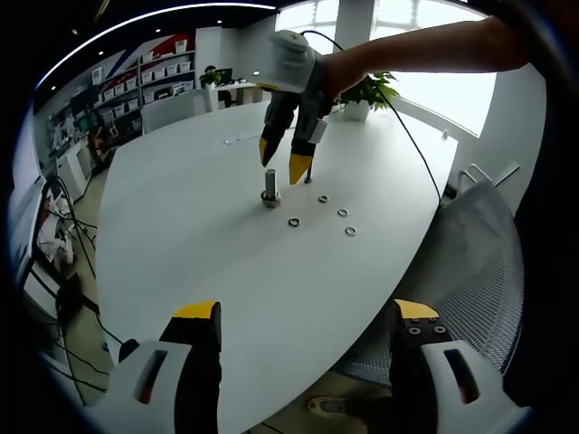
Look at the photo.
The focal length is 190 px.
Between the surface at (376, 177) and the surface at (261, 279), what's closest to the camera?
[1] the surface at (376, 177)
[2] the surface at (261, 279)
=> 2
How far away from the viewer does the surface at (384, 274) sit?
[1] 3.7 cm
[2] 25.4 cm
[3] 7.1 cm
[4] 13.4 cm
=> 2
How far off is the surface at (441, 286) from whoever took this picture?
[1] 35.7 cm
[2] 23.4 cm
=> 2
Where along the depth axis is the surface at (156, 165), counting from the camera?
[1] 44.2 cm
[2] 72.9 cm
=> 1
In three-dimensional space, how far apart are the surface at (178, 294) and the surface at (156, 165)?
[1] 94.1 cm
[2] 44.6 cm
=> 2
